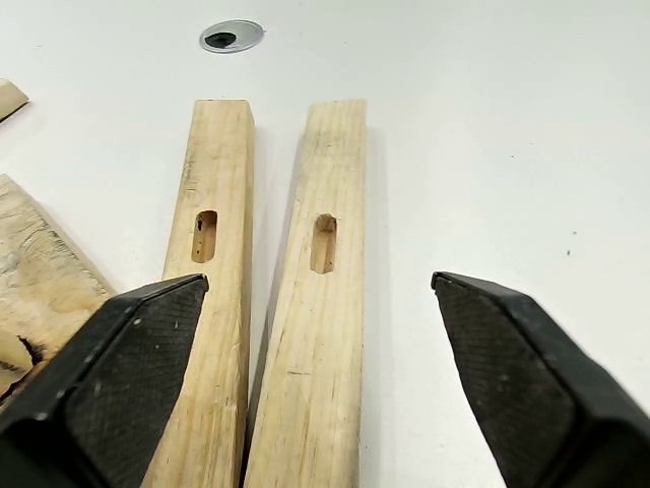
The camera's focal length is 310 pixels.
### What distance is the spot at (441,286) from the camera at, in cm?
9.3 cm

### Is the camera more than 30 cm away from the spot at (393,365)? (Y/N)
N

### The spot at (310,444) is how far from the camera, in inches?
4.1 in

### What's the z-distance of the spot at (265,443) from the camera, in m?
0.106 m

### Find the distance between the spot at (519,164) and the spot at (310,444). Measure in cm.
20.1 cm

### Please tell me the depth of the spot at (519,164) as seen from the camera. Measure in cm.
19.6 cm

